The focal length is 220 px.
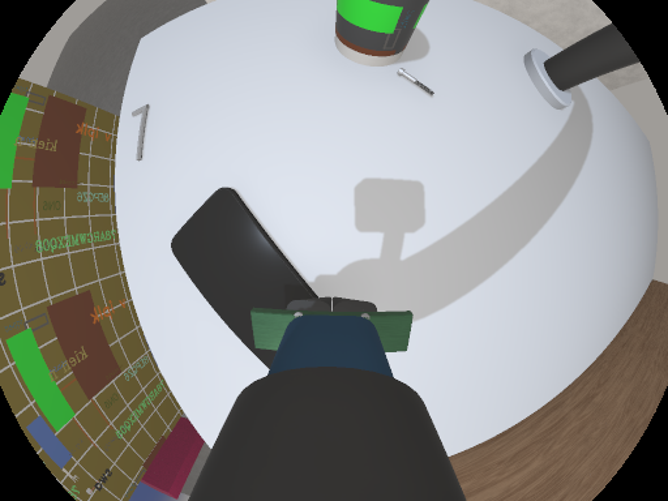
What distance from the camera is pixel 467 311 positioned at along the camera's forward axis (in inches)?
6.95

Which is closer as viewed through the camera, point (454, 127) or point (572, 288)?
point (454, 127)

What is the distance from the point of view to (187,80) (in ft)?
0.450

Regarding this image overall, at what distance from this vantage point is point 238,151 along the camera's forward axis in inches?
5.96

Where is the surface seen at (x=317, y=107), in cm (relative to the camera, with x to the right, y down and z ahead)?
(-1.3, -11.0, 14.8)

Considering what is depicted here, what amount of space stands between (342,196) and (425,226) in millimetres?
69

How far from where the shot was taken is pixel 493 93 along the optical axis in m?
0.146

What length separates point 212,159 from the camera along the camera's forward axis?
0.497 ft

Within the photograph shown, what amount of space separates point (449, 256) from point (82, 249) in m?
0.523

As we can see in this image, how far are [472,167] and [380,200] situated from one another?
0.092 m

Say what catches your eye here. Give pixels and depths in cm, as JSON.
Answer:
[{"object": "phone", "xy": [236, 265], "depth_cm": 15.6}, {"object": "bolt", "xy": [415, 81], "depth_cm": 14.1}, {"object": "hex key", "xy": [142, 129], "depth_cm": 13.8}]

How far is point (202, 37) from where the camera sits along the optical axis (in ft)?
0.421

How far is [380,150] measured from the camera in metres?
0.155

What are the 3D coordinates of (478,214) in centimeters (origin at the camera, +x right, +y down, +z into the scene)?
(12.4, -3.1, 16.4)

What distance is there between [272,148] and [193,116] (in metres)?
0.086

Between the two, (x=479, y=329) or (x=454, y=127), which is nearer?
(x=454, y=127)

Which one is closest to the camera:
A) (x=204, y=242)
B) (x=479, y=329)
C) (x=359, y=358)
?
(x=359, y=358)

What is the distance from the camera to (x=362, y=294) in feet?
0.558
